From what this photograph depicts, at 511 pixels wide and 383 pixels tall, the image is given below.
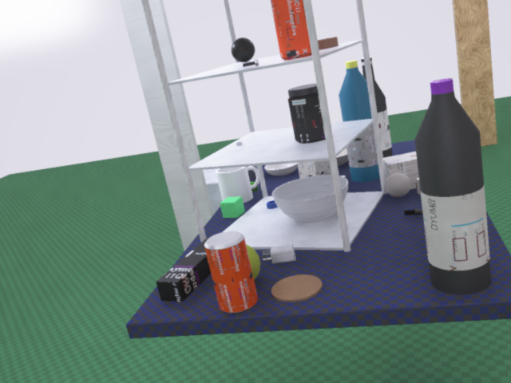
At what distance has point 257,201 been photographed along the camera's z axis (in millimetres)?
1401

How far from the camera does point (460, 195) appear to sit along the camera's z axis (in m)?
0.724

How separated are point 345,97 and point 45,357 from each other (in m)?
1.593

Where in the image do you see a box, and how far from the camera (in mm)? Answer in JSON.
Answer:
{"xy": [184, 275], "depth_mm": 937}

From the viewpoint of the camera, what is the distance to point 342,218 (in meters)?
0.970

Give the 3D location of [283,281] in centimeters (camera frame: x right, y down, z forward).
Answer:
(4.9, 15.8, 91.7)

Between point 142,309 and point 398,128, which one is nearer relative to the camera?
point 142,309

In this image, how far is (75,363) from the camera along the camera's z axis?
199.7 centimetres

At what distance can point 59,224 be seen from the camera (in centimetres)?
391.7

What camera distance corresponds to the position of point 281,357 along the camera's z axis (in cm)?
177.3

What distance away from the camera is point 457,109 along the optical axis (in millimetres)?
713

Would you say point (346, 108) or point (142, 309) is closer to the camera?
point (142, 309)

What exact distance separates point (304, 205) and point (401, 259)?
256 mm

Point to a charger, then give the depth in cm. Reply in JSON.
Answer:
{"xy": [280, 254], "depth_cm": 98.9}

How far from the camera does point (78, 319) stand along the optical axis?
92.38 inches

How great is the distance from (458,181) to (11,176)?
6.601 m

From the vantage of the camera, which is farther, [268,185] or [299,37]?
[268,185]

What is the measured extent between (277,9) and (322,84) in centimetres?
16.3

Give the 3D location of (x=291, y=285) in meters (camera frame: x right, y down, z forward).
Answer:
(0.061, 0.162, 0.897)
